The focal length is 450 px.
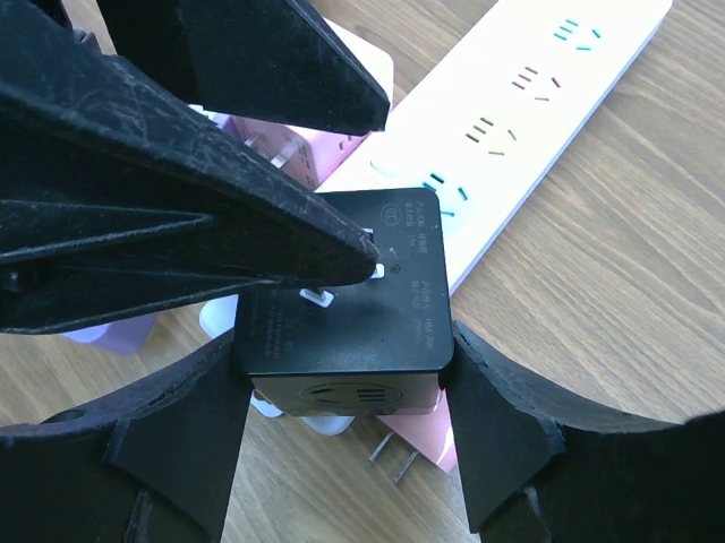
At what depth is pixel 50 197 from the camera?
7.7 cm

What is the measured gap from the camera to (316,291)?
0.122m

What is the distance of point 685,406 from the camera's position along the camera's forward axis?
20.0cm

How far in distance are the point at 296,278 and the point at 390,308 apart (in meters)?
0.031

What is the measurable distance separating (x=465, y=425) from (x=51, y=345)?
207 mm

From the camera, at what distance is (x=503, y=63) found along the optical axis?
0.235m

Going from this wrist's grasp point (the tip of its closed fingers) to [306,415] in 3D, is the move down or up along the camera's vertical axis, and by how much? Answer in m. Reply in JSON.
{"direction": "down", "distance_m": 0.033}

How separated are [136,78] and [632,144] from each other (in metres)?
0.264

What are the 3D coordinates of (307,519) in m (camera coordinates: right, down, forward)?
(-0.024, 0.104, 0.188)

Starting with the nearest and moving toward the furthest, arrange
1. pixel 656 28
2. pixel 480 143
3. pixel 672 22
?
pixel 480 143 < pixel 656 28 < pixel 672 22

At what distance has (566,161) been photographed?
0.247 meters

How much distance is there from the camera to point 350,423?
0.201m

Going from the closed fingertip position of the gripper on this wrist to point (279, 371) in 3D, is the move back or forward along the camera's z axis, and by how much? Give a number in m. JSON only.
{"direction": "back", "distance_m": 0.032}

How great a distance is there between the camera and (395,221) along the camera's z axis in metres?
0.133

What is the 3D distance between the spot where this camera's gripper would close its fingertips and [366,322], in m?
0.030

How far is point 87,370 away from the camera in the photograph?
21.3cm

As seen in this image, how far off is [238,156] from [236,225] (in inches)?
0.53

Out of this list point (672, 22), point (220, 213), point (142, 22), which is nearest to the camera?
point (220, 213)

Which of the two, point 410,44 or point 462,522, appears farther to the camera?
point 410,44

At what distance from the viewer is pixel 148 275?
0.098 m

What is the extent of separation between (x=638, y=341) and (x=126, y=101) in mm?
228

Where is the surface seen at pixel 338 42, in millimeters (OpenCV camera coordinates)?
(-7, -62, 119)

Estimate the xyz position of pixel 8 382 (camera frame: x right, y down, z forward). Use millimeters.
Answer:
(-171, 52, 212)

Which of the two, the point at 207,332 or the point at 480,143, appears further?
the point at 480,143

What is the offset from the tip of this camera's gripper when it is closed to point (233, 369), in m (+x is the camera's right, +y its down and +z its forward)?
(-0.031, 0.007, -0.027)

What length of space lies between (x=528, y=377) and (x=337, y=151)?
0.148 meters

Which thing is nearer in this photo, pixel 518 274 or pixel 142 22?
pixel 142 22
